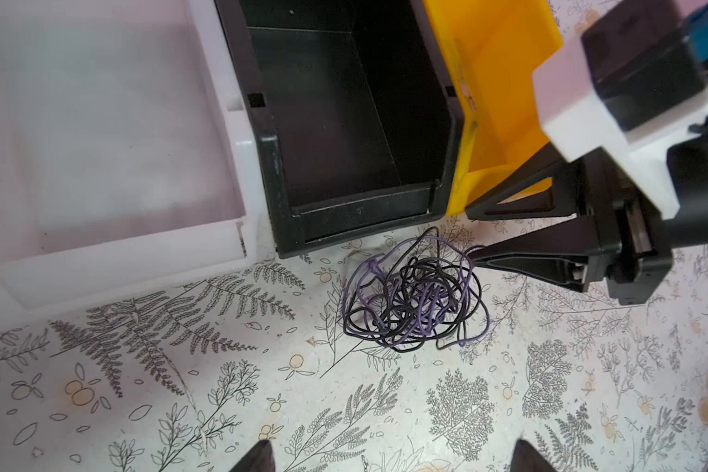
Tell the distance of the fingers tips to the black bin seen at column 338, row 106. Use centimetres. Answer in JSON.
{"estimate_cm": 22.7}
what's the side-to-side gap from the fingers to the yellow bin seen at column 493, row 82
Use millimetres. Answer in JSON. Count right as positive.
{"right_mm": 88}
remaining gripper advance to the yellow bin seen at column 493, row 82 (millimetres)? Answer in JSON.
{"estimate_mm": 265}
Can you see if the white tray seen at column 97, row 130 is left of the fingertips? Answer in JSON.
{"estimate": true}
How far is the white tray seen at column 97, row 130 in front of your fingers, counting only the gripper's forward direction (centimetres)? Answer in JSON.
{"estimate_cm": 13.4}
